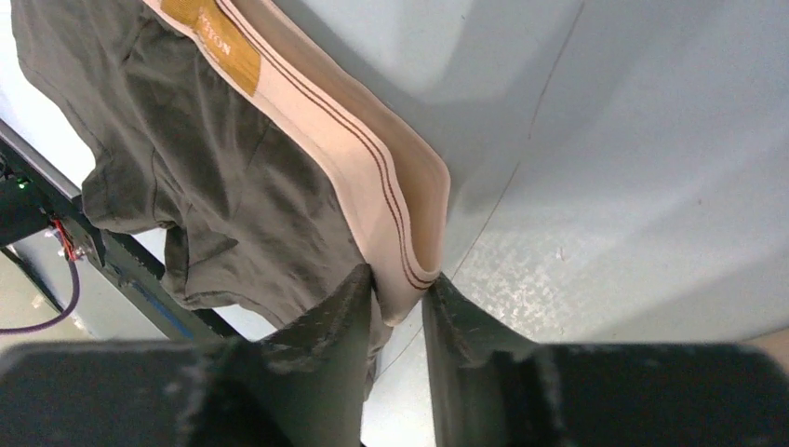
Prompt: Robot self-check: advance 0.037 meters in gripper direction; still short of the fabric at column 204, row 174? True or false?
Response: true

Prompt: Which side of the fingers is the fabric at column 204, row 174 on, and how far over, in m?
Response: 0.101 meters left

